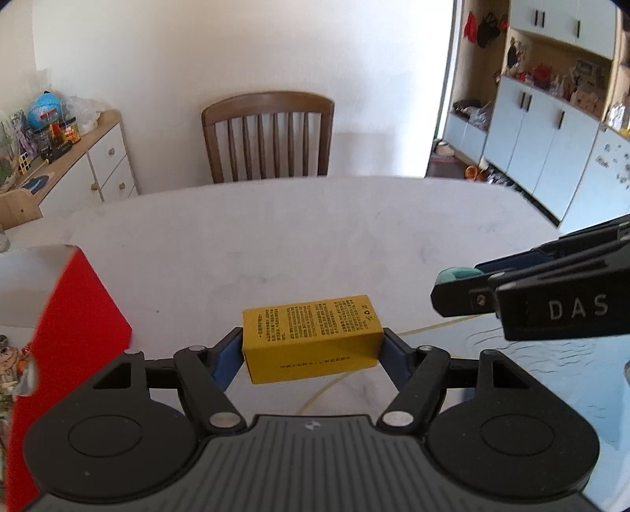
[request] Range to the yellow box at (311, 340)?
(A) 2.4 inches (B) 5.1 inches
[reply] (B) 5.1 inches
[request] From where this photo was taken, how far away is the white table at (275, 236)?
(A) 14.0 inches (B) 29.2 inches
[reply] (A) 14.0 inches
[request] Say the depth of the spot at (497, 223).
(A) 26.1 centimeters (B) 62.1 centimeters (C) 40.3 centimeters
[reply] (C) 40.3 centimeters
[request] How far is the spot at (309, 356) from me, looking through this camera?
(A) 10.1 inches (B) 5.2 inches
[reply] (B) 5.2 inches
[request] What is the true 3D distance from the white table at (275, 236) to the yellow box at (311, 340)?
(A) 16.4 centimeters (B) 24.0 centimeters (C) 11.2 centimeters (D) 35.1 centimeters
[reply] (B) 24.0 centimeters
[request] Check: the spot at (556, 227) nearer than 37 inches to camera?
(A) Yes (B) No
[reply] (B) No
